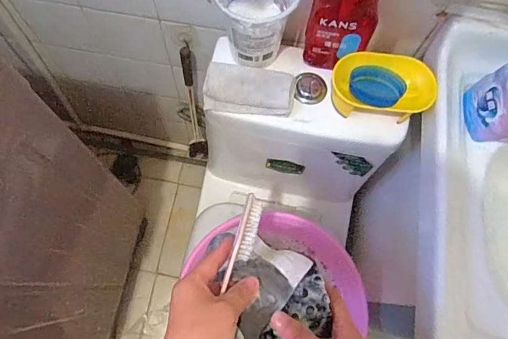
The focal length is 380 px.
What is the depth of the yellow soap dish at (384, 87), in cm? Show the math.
Edges: (331, 81), (437, 93)
Actual size ≈ 16.2 cm
Apparent size = sqrt((437 - 331)^2 + (93 - 81)^2) = 107 px
Distance = focal length * actual size / apparent size = 380 * 16.2 / 107 = 57.5 cm
